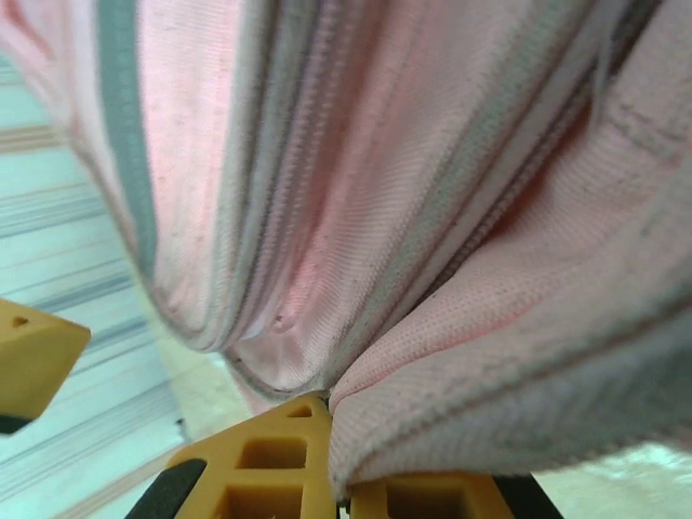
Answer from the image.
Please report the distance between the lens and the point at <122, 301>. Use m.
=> The depth of the point at <122, 301> is 0.631 m.
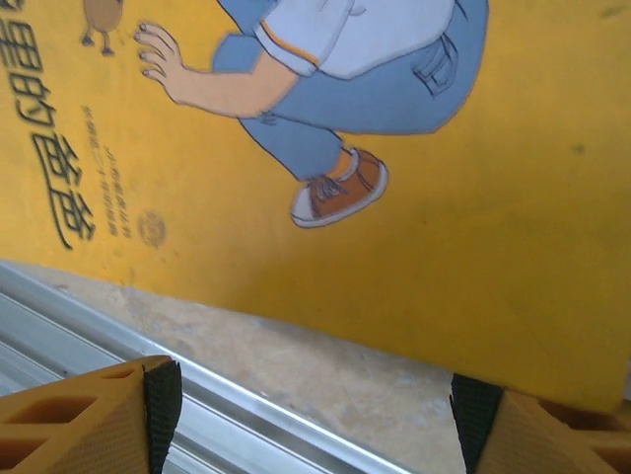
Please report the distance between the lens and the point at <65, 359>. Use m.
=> The depth of the point at <65, 359> is 0.166 m.
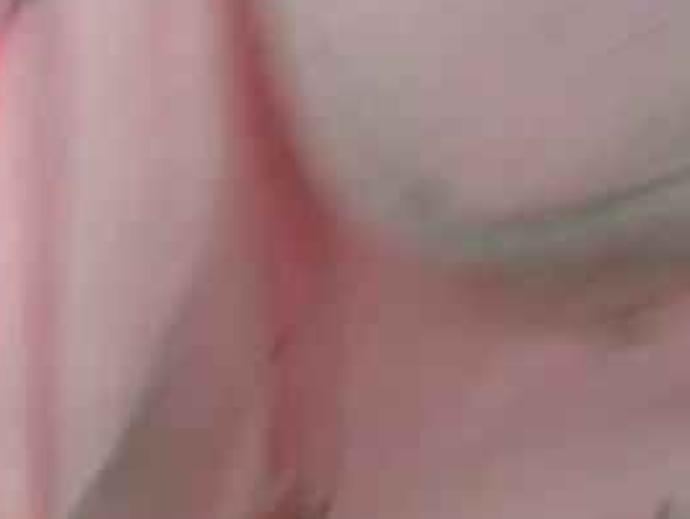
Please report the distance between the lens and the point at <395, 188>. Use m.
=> The depth of the point at <395, 188> is 0.113 m.
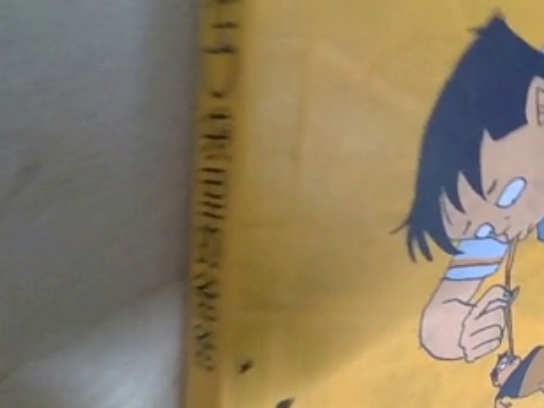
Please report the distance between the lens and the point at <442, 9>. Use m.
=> The depth of the point at <442, 9> is 0.088 m.
